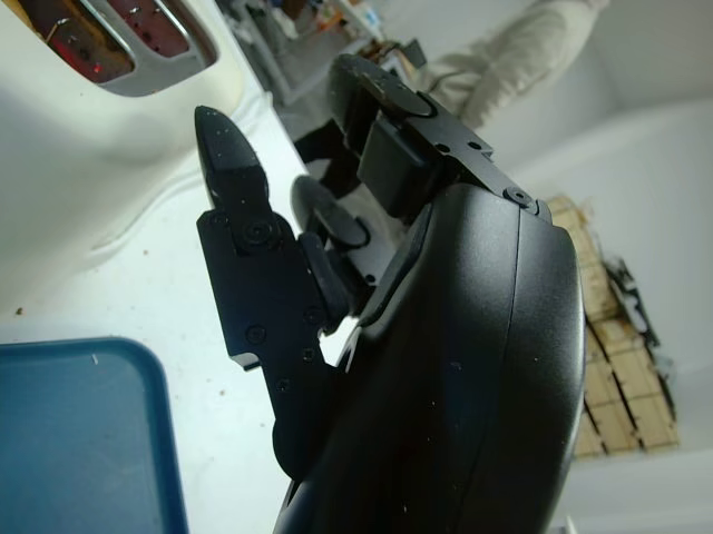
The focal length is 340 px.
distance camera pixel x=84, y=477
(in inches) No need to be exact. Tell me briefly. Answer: Roughly 7 in.
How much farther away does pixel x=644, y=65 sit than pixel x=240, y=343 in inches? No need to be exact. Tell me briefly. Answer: 103 in, approximately.
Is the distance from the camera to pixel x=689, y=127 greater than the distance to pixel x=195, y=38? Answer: Yes
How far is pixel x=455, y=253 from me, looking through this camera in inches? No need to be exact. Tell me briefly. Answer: Close to 3 in.
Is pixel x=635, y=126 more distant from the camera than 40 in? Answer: Yes
